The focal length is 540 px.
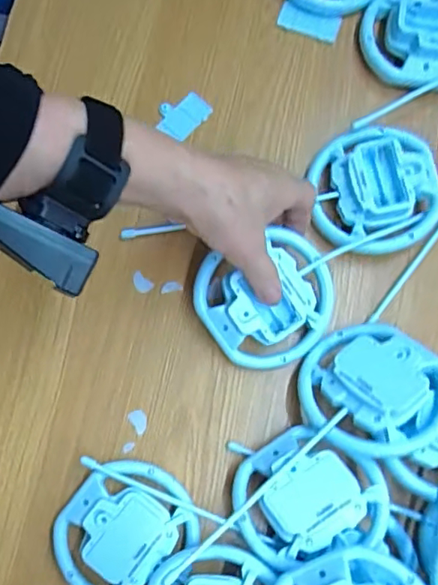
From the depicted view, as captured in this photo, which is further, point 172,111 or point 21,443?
point 172,111

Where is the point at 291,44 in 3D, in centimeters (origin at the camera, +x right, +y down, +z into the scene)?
(6.0, -21.4, 53.3)

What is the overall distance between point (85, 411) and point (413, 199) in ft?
0.99

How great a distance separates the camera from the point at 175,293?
1.436ft

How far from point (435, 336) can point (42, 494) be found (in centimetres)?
33.2

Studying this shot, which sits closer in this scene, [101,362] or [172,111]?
[101,362]

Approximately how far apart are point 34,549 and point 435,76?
1.652ft

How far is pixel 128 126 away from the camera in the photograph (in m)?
0.32

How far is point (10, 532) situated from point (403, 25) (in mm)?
521

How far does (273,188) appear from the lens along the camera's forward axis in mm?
378

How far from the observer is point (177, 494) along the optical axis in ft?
1.24

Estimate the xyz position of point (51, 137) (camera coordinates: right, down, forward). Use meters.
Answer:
(-0.088, -0.079, 0.288)

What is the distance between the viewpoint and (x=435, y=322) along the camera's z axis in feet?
1.49

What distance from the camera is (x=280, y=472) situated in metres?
0.36

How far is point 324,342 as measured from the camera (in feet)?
1.41

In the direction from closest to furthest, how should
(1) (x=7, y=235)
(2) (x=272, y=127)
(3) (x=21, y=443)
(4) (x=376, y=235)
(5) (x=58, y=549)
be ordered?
(1) (x=7, y=235)
(5) (x=58, y=549)
(3) (x=21, y=443)
(4) (x=376, y=235)
(2) (x=272, y=127)

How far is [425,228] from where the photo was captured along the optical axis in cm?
46.4

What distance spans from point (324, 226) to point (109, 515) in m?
0.28

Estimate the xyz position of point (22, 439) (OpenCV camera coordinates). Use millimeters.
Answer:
(-153, 114, 392)

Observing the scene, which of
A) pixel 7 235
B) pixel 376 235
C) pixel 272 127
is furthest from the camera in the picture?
pixel 272 127

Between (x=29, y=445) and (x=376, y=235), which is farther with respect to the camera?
(x=376, y=235)

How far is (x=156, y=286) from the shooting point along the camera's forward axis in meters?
0.44

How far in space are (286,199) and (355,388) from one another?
139 millimetres
